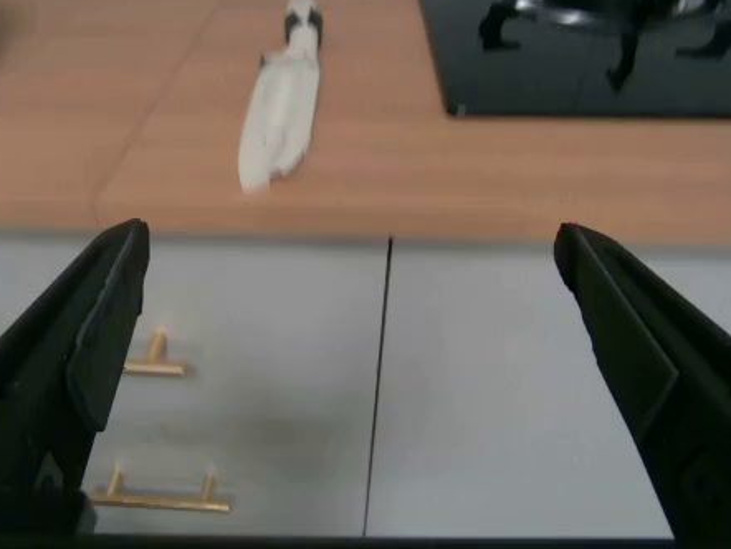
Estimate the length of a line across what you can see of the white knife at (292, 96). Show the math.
Actual size ≈ 3.6 cm
Edge pixels: (255, 88), (315, 101)
Size in the image = √((315 − 255)² + (101 − 88)²) = 61 px
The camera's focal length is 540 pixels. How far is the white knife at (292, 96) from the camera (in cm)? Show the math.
Distance = focal length × actual size ÷ size in the image = 540 × 3.6 ÷ 61 = 31.9 cm
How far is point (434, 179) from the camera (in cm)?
29.2
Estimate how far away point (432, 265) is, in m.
0.34
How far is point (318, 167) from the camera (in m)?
0.30
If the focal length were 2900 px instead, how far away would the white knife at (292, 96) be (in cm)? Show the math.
Distance = focal length × actual size ÷ size in the image = 2900 × 3.6 ÷ 61 = 171.1 cm
